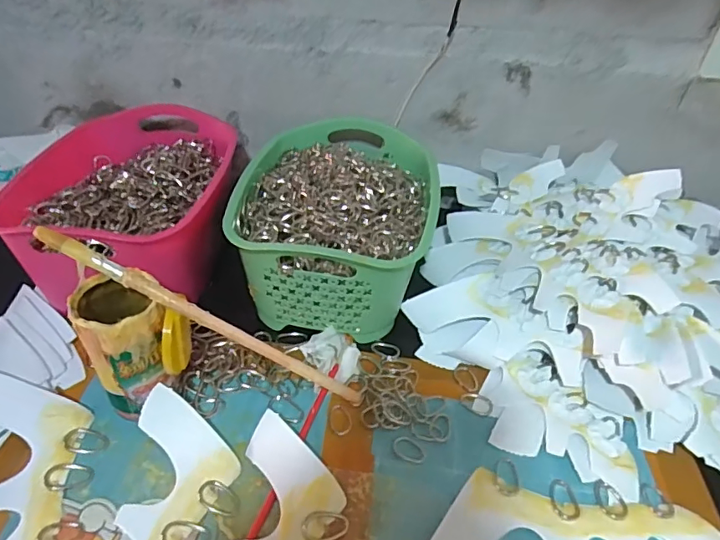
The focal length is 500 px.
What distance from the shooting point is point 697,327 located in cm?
44.2

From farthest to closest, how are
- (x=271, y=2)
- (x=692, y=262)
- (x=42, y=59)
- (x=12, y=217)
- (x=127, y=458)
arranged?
(x=42, y=59) > (x=271, y=2) > (x=692, y=262) > (x=12, y=217) > (x=127, y=458)

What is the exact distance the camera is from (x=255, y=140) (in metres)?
0.681

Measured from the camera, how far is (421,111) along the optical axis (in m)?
0.632

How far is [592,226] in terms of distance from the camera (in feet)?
1.773

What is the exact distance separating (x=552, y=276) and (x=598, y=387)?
0.109 m

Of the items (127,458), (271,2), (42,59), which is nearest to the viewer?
(127,458)

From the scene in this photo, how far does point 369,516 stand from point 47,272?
1.213ft

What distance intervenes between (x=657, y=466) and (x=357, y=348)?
0.276 metres

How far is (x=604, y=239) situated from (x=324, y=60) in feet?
1.230

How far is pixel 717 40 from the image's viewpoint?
552 mm

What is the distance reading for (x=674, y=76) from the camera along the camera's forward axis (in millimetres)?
583

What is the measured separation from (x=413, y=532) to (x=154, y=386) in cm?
23.5

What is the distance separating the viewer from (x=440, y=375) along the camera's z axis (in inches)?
19.35

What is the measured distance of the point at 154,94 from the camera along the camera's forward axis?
0.631m

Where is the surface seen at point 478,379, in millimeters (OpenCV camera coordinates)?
(114, 106, 488)

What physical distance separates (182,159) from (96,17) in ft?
0.667

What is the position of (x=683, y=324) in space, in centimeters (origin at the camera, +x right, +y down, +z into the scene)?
(27.8, 4.7, 44.3)

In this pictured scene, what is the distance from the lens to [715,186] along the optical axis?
2.216 ft

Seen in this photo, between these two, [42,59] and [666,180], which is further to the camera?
[42,59]

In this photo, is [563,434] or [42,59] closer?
[563,434]

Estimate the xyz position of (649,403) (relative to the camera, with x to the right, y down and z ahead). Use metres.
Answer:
(0.245, 0.113, 0.437)

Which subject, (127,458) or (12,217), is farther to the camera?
(12,217)
